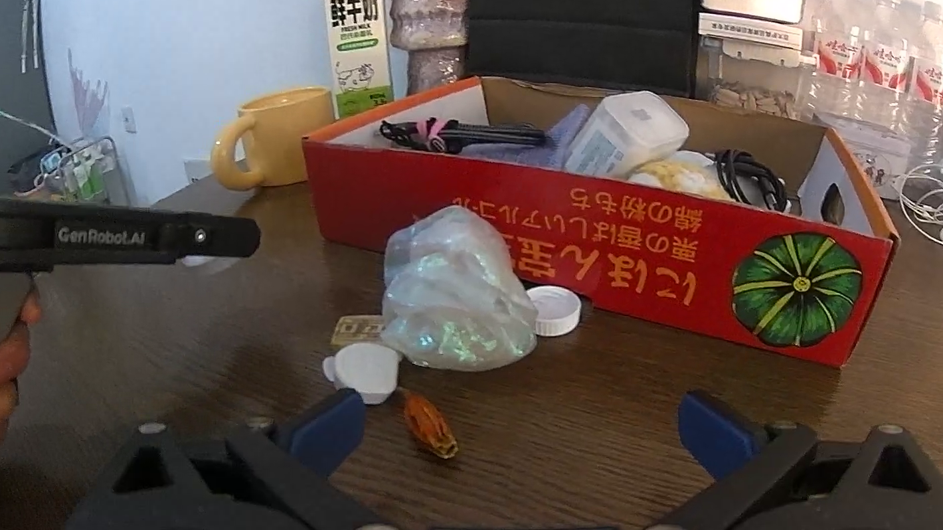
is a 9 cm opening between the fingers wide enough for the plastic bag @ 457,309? Yes
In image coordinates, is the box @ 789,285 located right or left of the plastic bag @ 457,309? right
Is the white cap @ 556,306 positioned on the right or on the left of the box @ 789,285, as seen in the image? left
